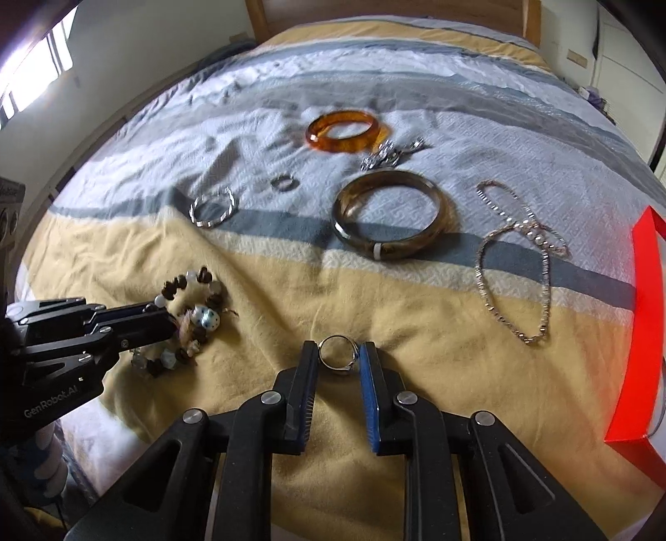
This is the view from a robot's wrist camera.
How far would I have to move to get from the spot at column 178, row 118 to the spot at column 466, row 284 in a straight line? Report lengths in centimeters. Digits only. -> 63.4
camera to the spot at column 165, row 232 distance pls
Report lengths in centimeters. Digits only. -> 17.8
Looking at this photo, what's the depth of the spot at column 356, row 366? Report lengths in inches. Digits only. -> 4.6
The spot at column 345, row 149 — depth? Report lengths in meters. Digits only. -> 0.209
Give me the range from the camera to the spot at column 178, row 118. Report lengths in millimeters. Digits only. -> 405
